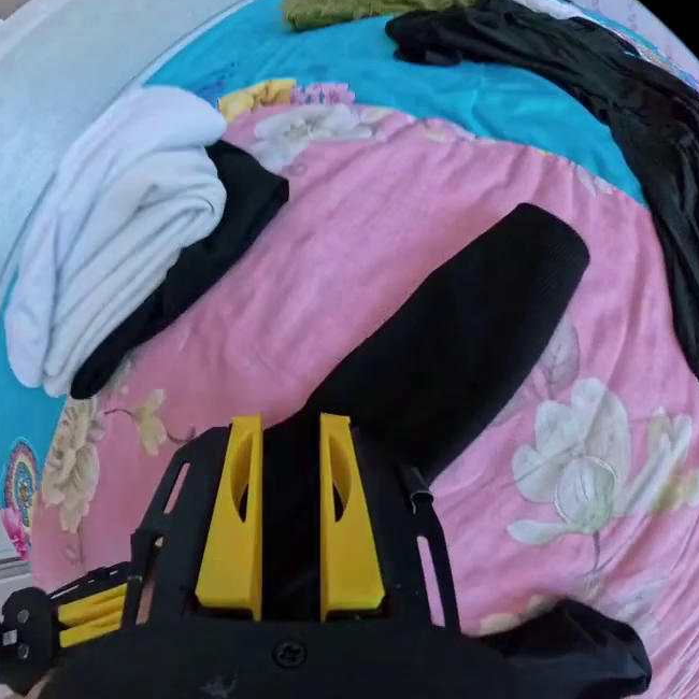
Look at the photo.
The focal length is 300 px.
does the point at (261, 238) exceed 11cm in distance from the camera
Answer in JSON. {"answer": true}
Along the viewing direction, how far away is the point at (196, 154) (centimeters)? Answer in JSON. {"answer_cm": 18}
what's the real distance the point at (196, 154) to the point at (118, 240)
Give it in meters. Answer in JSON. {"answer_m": 0.08}
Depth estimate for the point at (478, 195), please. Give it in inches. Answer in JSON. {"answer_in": 7}
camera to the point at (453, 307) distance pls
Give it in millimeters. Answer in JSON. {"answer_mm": 153}
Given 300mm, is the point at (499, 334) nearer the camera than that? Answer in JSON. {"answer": true}
